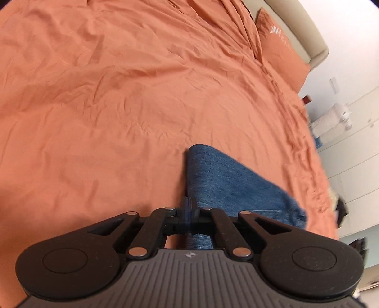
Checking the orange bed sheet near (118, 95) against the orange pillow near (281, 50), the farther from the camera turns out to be the orange pillow.
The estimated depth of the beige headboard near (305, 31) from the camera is 97.7 cm.
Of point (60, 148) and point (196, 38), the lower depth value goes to point (60, 148).
